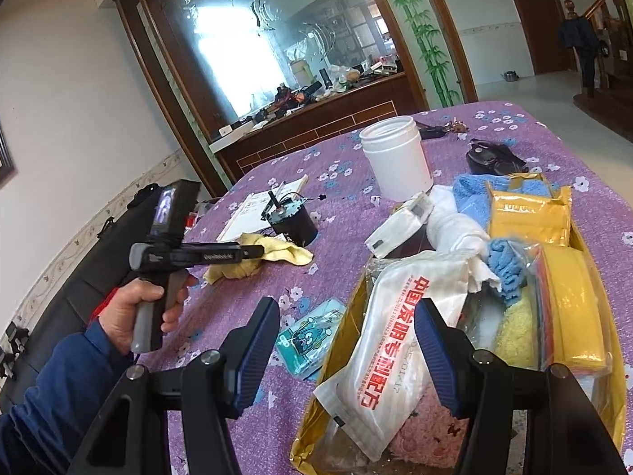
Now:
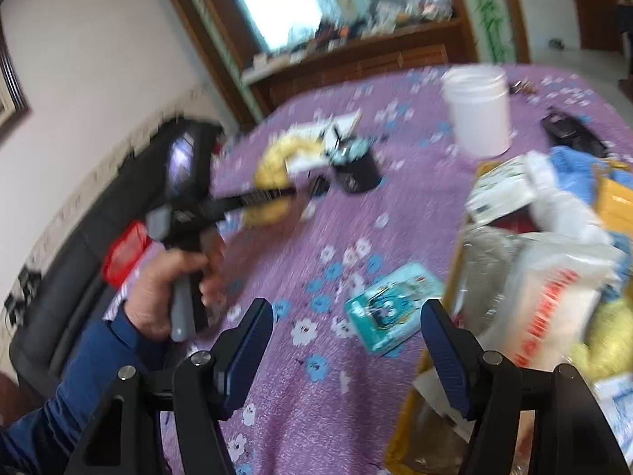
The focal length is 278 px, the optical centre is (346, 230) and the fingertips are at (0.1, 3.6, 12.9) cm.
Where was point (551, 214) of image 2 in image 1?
[438, 237]
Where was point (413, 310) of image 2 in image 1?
[325, 337]
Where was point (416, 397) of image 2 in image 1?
[316, 404]
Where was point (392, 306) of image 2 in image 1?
[311, 336]
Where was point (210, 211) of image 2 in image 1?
[177, 259]
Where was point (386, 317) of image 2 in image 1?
[305, 346]
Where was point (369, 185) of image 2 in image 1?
[307, 240]
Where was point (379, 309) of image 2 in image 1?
[301, 340]
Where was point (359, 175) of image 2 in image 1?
[294, 231]
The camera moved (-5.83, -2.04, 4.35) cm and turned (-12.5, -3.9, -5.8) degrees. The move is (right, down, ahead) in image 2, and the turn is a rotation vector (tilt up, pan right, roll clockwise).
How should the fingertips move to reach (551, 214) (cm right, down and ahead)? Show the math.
In image 1: (438, 237)
Lens distortion: too large to triangulate
Depth by eye ≈ 15.6 cm
Right of the camera ≈ 14.4 cm
Down from the camera ≈ -1.1 cm
From the fingertips = (right, down, depth) - fingertips = (14.4, -1.1, 15.6) - (0.1, 3.6, 12.9) = (14.3, -4.7, 2.7) cm
Between the fingers? no
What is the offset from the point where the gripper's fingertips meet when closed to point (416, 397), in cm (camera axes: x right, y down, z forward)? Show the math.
In image 1: (316, 404)
Lens distortion: too large to triangulate
Depth by eye ≈ 13.8 cm
Right of the camera ≈ 4.1 cm
Down from the camera ≈ 9.8 cm
From the fingertips = (right, down, depth) - fingertips = (4.1, 9.8, 13.8) - (0.1, 3.6, 12.9) = (4.0, 6.2, 0.9) cm
Between the fingers? no
